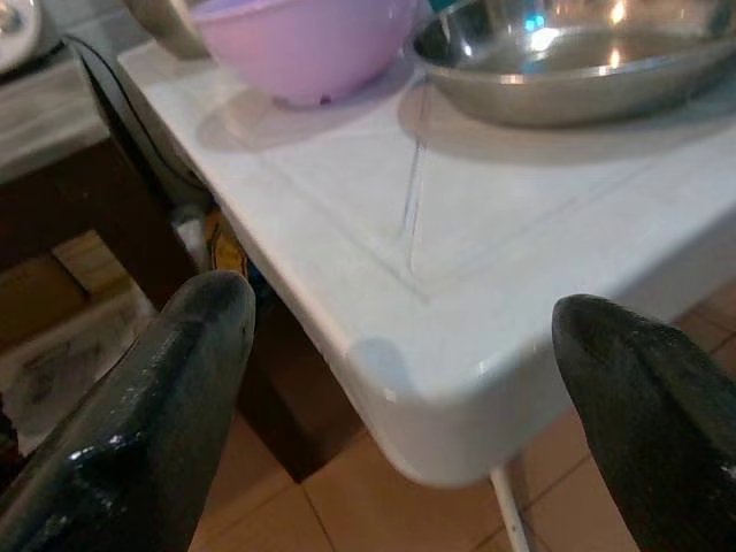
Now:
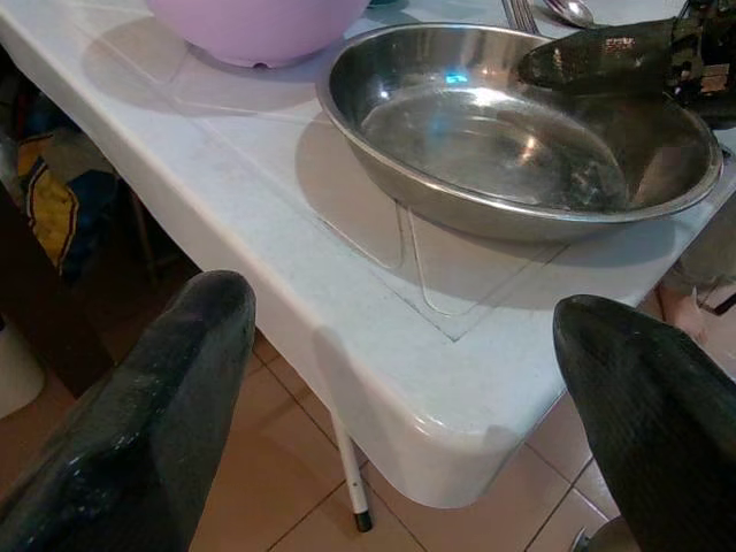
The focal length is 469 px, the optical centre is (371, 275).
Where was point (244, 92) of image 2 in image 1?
[303, 125]
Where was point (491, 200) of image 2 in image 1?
moved
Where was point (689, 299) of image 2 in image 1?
out of view
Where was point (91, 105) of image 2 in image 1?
[196, 159]
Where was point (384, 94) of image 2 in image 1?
moved
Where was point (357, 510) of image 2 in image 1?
out of view
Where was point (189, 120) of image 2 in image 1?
[256, 154]
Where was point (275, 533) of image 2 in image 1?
out of view
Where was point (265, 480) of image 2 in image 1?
[420, 517]
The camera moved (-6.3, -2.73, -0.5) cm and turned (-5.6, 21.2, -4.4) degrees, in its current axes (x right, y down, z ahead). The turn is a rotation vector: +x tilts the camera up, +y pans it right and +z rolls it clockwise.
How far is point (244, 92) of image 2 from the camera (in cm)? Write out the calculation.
Same point in image 1: (303, 125)
Lens distortion: small
Corrected for the turn = (303, 125) rotated by (5.6, -21.2, 4.4) degrees = (116, 35)
Parallax in x = 116 - 244 = -128 px
Pixels from centre = 116 - 371 = -255 px
Depth = (focal length * move right - pixels from centre * move ahead) / parallax = (469 * (-6.3) - (-255) * (-0.5)) / (-128) = (-2954.7 - 127.5) / (-128) = -3082.2 / (-128) = 24.1 cm
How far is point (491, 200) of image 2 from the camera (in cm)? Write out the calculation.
Same point in image 1: it moved, so can't triangulate
Depth by eye ≈ 15.4 cm
